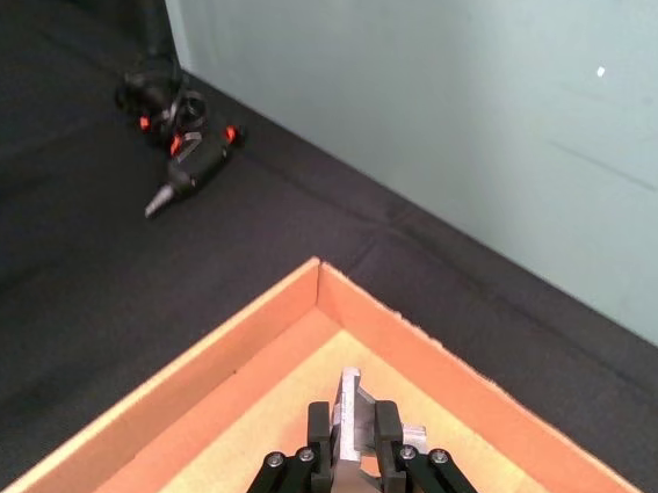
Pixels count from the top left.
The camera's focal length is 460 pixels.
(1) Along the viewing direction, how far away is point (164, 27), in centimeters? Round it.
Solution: Somewhere near 84 centimeters.
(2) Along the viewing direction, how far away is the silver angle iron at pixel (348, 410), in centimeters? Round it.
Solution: Somewhere near 15 centimeters.
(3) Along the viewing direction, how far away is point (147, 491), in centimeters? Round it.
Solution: Somewhere near 20 centimeters.
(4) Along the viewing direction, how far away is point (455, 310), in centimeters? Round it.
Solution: Somewhere near 29 centimeters.
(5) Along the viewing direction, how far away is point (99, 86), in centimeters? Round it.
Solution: Somewhere near 44 centimeters.
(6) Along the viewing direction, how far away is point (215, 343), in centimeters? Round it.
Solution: Somewhere near 22 centimeters.
